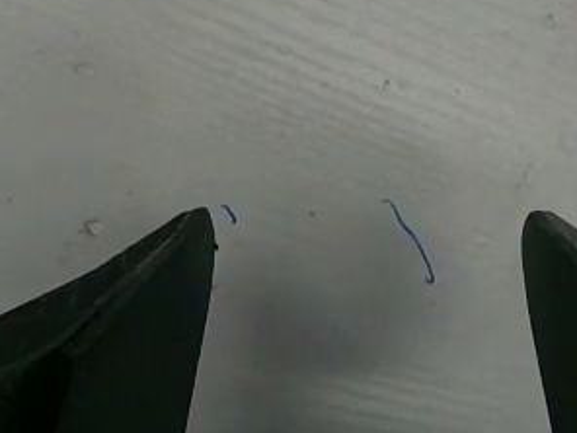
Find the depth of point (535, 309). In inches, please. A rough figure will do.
I'd estimate 6 inches.
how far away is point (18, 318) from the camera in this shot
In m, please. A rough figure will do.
Point (18, 318) sits about 0.10 meters away.
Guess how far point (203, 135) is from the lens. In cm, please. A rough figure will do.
Approximately 18 centimeters.
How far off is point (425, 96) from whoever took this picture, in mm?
It's 186 millimeters away.
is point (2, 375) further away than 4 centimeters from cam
yes
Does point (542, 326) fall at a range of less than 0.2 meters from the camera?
yes
